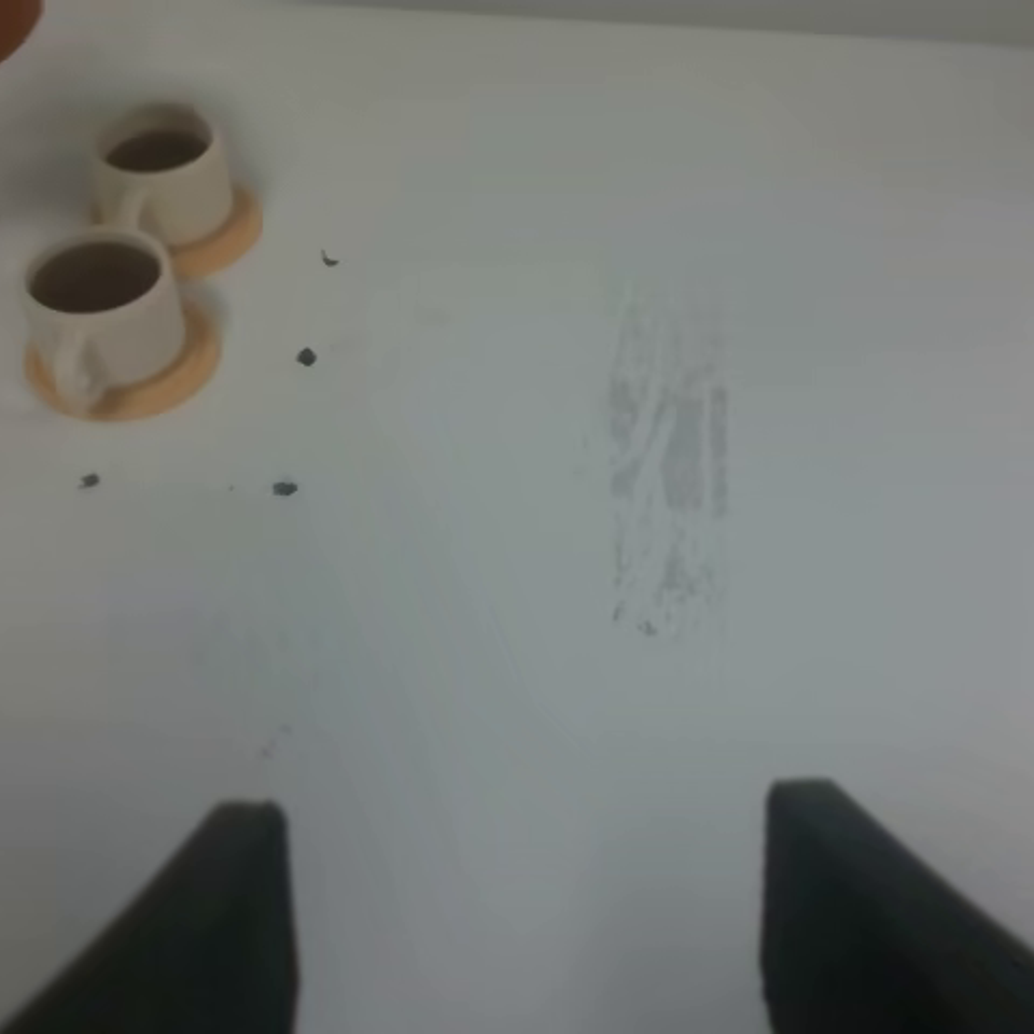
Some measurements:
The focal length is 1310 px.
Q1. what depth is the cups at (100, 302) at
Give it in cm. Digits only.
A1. 49.5

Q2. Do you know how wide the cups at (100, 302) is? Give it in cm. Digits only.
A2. 5.6

